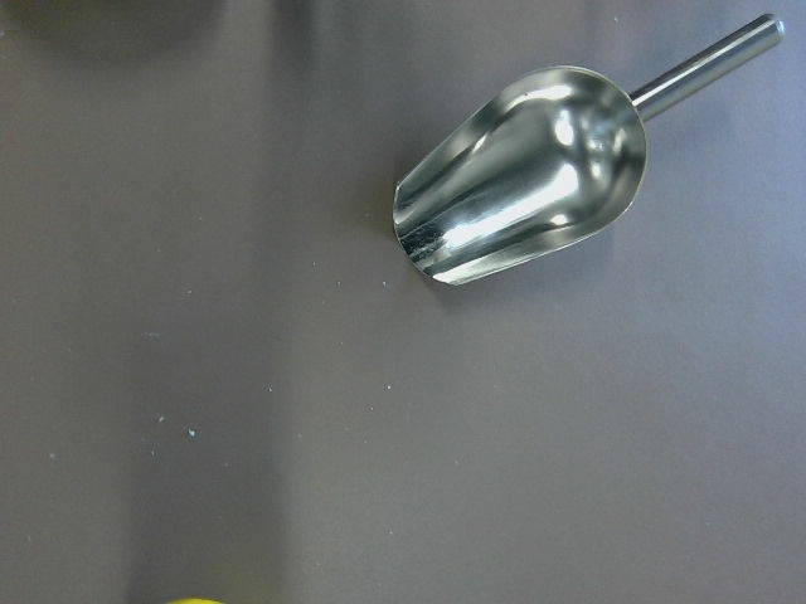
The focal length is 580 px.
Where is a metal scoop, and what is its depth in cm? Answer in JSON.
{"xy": [528, 165], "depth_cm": 33.5}
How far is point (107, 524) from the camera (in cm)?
33.5
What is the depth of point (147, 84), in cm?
34.7
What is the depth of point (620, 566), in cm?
35.9
